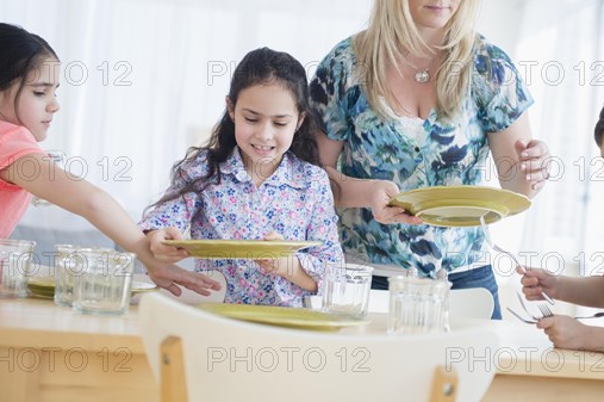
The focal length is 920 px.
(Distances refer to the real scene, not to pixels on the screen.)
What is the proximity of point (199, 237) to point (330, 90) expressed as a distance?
18.9 inches

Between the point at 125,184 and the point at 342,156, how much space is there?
464cm

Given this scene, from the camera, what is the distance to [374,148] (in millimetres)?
2137

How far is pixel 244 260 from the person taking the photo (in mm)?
1972

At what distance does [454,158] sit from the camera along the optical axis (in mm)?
2127

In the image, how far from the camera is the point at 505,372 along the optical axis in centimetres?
138

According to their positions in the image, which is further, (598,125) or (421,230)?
(421,230)

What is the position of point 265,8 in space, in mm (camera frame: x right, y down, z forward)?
(-285, -1483, 7110)

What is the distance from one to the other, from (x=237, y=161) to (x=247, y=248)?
1.72 ft

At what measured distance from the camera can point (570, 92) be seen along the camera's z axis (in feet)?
21.3

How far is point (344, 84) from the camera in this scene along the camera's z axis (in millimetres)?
2160

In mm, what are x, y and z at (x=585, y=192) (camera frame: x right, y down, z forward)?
(1940, -57, 6240)

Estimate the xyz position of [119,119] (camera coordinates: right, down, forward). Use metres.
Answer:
(-1.32, -0.59, 6.70)

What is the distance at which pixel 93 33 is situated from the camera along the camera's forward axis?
6.68 metres

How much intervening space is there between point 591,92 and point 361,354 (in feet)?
18.2

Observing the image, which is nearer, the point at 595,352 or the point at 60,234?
the point at 595,352

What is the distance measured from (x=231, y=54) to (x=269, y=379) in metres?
6.03

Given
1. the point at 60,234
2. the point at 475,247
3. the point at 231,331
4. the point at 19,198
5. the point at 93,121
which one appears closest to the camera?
the point at 231,331

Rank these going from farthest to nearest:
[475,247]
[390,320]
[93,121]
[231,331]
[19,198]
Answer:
[93,121] > [475,247] > [19,198] > [390,320] > [231,331]

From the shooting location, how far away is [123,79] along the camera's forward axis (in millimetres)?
6701

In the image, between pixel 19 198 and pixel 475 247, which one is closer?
pixel 19 198

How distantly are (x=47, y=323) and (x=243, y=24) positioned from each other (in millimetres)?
5890

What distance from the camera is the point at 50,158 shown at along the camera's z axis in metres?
1.75
